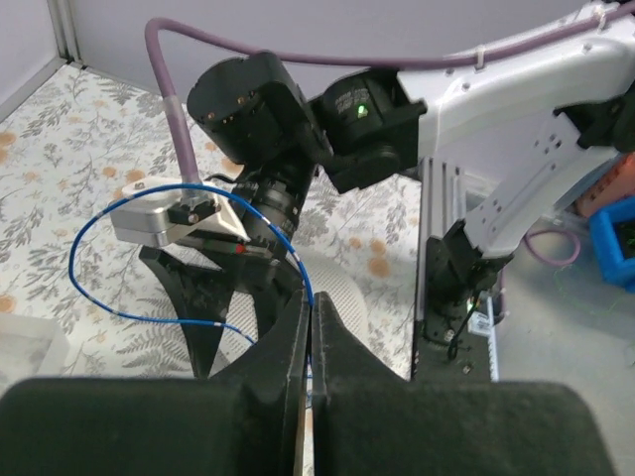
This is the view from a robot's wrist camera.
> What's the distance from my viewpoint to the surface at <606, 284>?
80.2cm
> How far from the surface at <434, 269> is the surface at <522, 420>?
67.9cm
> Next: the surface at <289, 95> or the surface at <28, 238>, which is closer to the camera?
the surface at <289, 95>
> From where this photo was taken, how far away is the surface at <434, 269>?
68.7cm
